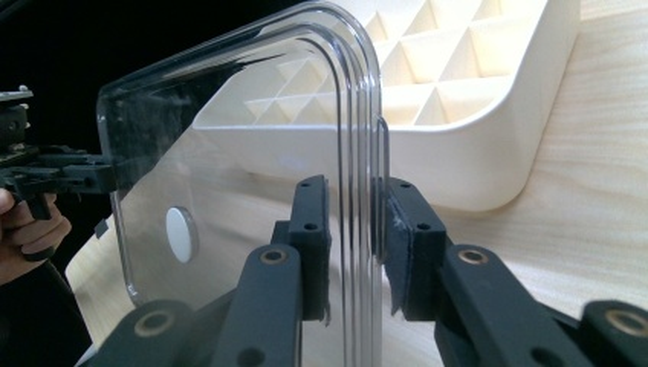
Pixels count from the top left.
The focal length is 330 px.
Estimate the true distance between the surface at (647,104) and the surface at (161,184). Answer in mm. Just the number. 312
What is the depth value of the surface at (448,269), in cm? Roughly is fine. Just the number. 7
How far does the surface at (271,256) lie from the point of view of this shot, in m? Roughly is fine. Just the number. 0.07
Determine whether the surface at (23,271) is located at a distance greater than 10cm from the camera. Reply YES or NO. YES
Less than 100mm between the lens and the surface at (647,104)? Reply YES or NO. NO
